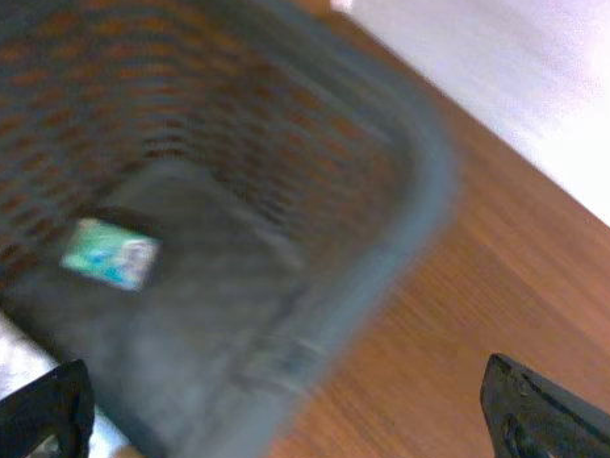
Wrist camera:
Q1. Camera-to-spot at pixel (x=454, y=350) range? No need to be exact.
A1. 485 mm, roughly.

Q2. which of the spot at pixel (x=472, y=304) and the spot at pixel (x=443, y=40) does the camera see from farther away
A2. The spot at pixel (x=443, y=40), I'd say.

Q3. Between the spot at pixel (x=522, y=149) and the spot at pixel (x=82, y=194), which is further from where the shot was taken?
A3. The spot at pixel (x=522, y=149) is deeper.

